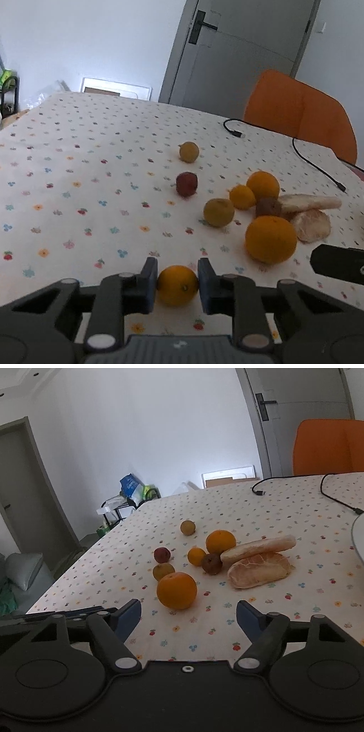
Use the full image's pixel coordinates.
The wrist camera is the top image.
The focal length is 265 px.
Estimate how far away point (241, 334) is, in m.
0.063
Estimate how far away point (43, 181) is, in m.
0.213
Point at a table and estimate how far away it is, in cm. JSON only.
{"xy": [47, 185], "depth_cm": 21.2}
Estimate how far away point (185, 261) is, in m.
0.186
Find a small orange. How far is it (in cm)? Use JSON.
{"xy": [178, 285], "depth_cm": 13.1}
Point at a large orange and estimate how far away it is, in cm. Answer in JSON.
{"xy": [270, 238], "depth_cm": 19.0}
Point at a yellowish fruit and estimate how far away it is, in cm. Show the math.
Location: (189, 151)
Opposite edges: (189, 141), (189, 163)
Apparent size = 163 - 141 = 22 px
Actual size ≈ 2.6 cm
Depth = focal length · actual size / apparent size = 265 · 2.6 / 22 = 31.3 cm
